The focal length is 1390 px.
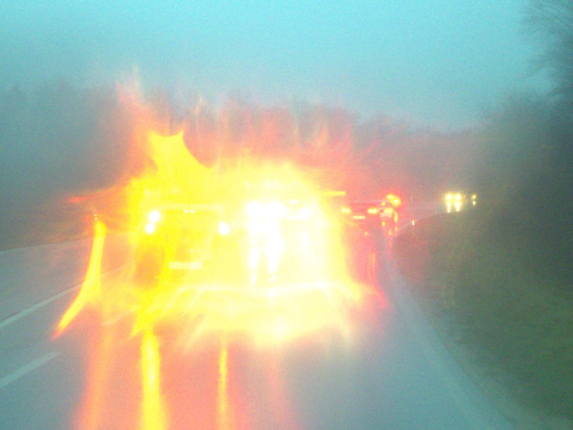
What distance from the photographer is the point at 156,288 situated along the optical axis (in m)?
20.9

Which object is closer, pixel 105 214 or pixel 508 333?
pixel 508 333

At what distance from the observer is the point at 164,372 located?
68.7ft

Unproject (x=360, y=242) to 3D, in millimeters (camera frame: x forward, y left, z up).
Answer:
(57163, -3050, -1148)

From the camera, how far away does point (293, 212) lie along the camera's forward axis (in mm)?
72283

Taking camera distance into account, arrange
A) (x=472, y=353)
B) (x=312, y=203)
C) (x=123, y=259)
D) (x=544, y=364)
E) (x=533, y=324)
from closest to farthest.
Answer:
(x=544, y=364), (x=472, y=353), (x=533, y=324), (x=123, y=259), (x=312, y=203)

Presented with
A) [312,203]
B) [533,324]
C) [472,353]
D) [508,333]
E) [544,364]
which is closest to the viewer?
[544,364]

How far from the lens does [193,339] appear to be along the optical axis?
21.0 metres

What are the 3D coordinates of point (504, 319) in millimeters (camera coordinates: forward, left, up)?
(17757, -2796, -1326)

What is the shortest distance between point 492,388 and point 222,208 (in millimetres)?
9575

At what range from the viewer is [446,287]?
983 inches

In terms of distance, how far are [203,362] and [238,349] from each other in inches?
22.8

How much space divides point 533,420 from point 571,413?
432mm

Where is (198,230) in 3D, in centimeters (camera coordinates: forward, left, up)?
(2099, 133, -23)

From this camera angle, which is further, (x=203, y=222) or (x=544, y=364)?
(x=203, y=222)

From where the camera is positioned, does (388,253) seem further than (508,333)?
Yes

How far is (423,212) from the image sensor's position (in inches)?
2192

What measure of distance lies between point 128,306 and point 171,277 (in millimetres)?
773

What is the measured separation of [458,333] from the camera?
1702cm

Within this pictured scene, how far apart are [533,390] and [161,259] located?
9932 mm

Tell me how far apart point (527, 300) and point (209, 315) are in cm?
479

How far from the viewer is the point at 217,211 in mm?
21223

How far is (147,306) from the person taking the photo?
68.4ft
